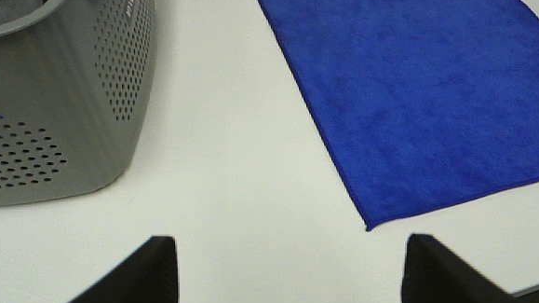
Q1. Checking alignment with the grey basket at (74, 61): does the arm go left or right? Return JSON.
A1. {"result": "left"}

Q2. Does the TCP fall short of the grey basket after 0.4 meters along its heading? Return JSON.
A2. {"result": false}

Q3. Homework: in the wrist camera image, how far above or below the gripper axis is the grey basket (m)? Return JSON. Positive means up.
A3. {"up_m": 0.01}

